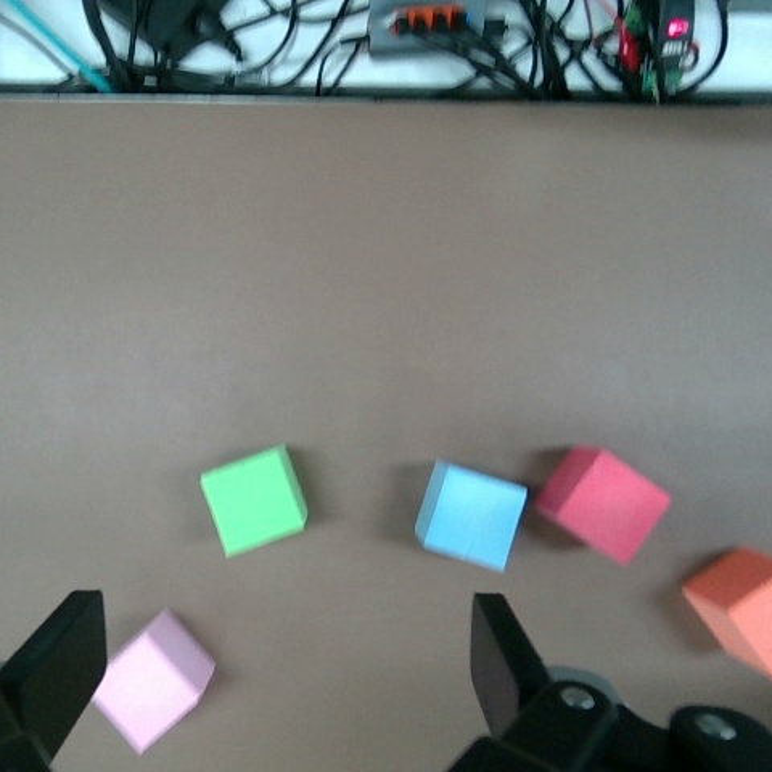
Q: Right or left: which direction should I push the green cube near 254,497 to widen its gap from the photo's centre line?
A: left
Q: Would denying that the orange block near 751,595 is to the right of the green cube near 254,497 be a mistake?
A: yes
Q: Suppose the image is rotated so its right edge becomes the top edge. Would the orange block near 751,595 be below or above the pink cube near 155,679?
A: above
